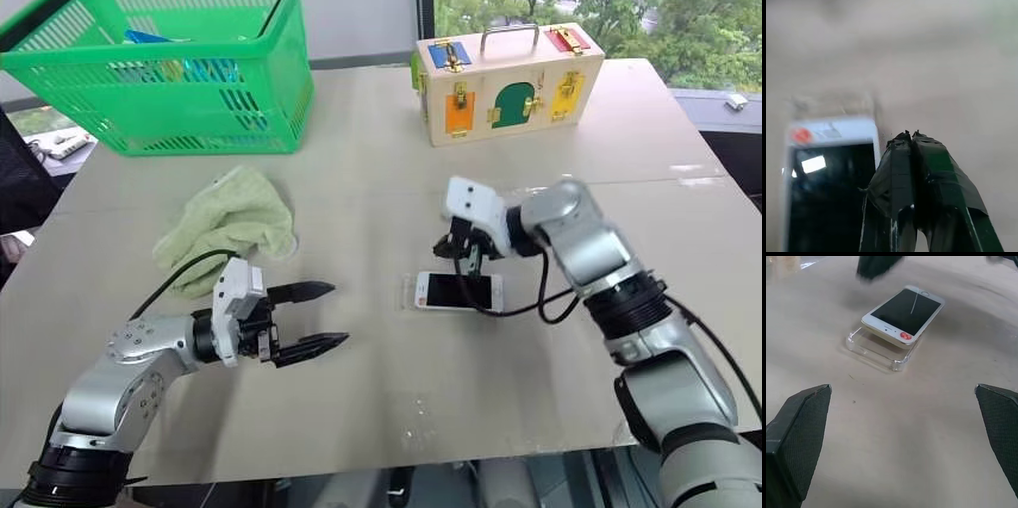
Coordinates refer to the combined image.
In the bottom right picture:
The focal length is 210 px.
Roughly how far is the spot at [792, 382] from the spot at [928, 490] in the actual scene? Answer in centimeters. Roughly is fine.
Going straight from the spot at [792, 382] to the spot at [928, 490] covers 11 centimeters.
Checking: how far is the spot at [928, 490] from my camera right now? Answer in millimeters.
From where the picture was taken, the spot at [928, 490] is about 116 millimeters away.
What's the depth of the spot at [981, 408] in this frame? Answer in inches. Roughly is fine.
Looking through the camera, the spot at [981, 408] is about 4 inches away.
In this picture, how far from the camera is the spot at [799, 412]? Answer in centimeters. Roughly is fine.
The spot at [799, 412] has a depth from the camera of 7 centimeters.
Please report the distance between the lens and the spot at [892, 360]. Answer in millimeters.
Measured from the camera, the spot at [892, 360] is 189 millimeters away.
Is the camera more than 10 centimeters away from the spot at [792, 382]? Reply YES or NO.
YES
